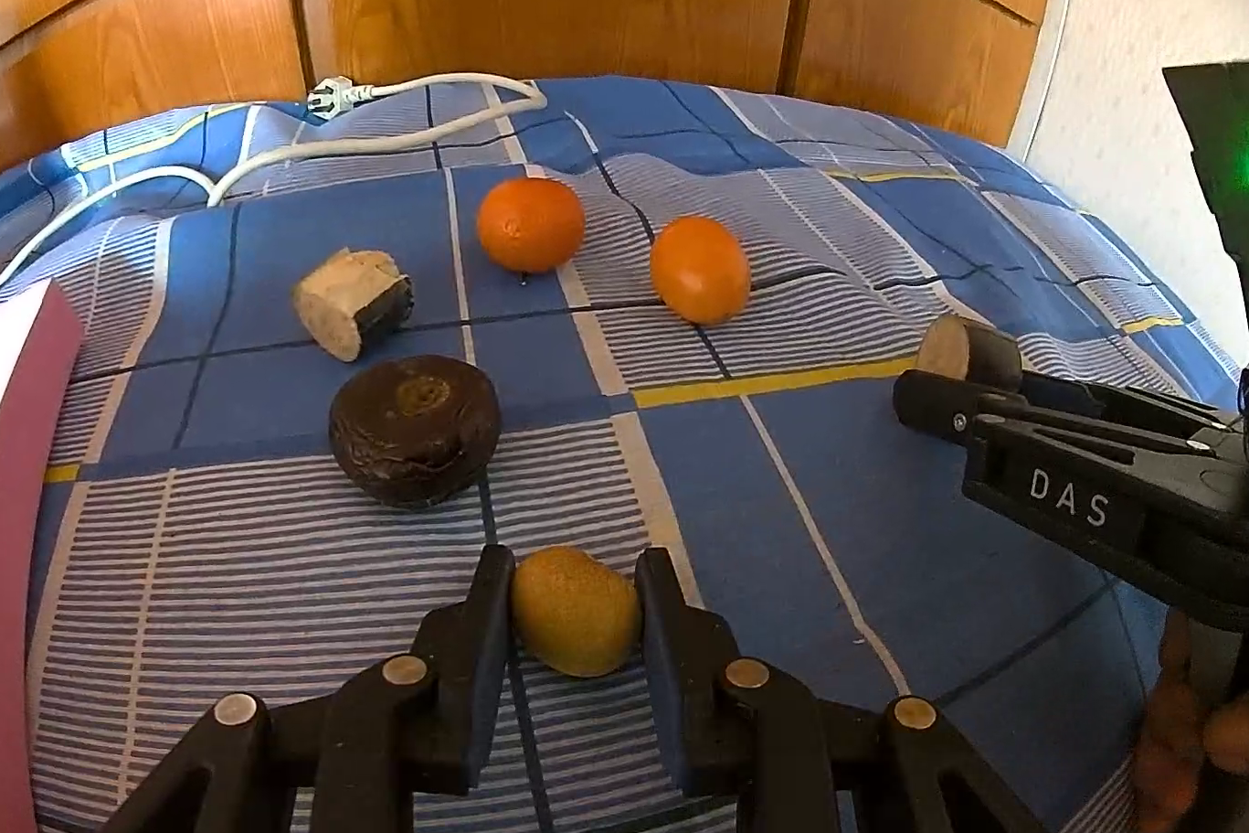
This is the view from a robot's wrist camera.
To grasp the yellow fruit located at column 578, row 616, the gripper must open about 2.7 centimetres.
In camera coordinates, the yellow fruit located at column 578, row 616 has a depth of 10.3 centimetres.
